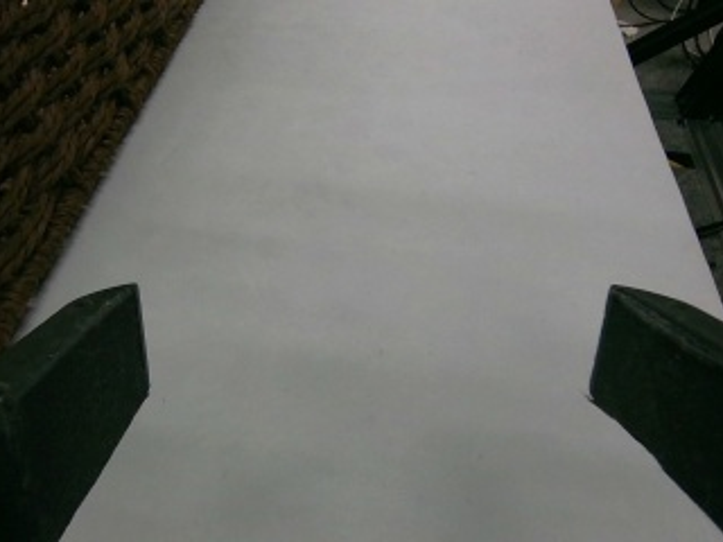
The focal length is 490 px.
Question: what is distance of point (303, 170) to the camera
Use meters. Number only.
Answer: 0.175

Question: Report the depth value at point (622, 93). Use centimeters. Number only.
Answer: 21.3

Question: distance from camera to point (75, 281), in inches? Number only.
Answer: 5.6

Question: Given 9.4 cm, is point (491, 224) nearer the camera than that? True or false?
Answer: False

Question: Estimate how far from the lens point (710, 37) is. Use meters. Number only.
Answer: 1.270

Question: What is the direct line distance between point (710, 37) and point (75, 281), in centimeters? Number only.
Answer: 158.0

